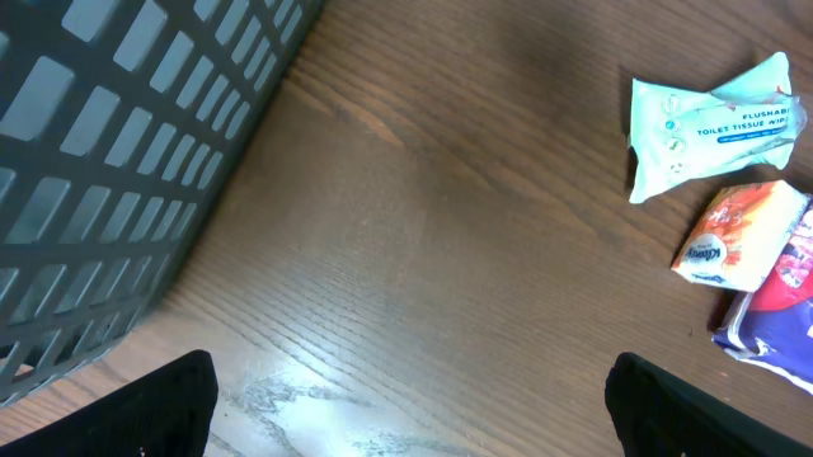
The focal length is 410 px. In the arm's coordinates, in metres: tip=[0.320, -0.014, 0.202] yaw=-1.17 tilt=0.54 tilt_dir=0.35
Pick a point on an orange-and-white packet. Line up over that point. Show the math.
Orange-and-white packet: at (741, 234)
Where the gripper would land: (397, 299)
Offset right in the image ≈ 0.223 m
Offset up in the image ≈ 0.049 m
Image right, in the arm's axes = (cos(yaw), sin(yaw)) = (cos(-1.17), sin(-1.17)) = (0.390, -0.921)
Image up, in the arm's axes = (-sin(yaw), cos(yaw)) = (0.921, 0.390)
Move = offset right × image right + offset up × image up = 0.223 × (0.390, -0.921) + 0.049 × (0.921, 0.390) = (0.132, -0.186) m
New position = tip + move = (0.320, -0.014) + (0.132, -0.186) = (0.452, -0.200) m
Length of the move = √(0.132² + (-0.186)²) = 0.228 m
Already lined up (within 0.02 m)? 0.228 ≥ 0.02, so no
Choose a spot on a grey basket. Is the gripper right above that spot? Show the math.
Grey basket: at (140, 78)
Where the gripper would land: (397, 299)
Offset right in the image ≈ -0.105 m
Offset up in the image ≈ 0.098 m
Image right, in the arm's axes = (cos(yaw), sin(yaw)) = (cos(-1.17), sin(-1.17)) = (0.390, -0.921)
Image up, in the arm's axes = (-sin(yaw), cos(yaw)) = (0.921, 0.390)
Move = offset right × image right + offset up × image up = -0.105 × (0.390, -0.921) + 0.098 × (0.921, 0.390) = (0.049, 0.135) m
New position = tip + move = (0.320, -0.014) + (0.049, 0.135) = (0.369, 0.121) m
Length of the move = √(0.049² + 0.135²) = 0.144 m
Lined up (within 0.02 m)? 0.144 ≥ 0.02, so no
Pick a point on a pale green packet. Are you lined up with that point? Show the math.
Pale green packet: at (720, 131)
Where the gripper would land: (397, 299)
Offset right in the image ≈ 0.215 m
Offset up in the image ≈ 0.118 m
Image right, in the arm's axes = (cos(yaw), sin(yaw)) = (cos(-1.17), sin(-1.17)) = (0.390, -0.921)
Image up, in the arm's axes = (-sin(yaw), cos(yaw)) = (0.921, 0.390)
Move = offset right × image right + offset up × image up = 0.215 × (0.390, -0.921) + 0.118 × (0.921, 0.390) = (0.193, -0.152) m
New position = tip + move = (0.320, -0.014) + (0.193, -0.152) = (0.513, -0.166) m
Length of the move = √(0.193² + (-0.152)²) = 0.246 m
Lined up (within 0.02 m)? 0.246 ≥ 0.02, so no
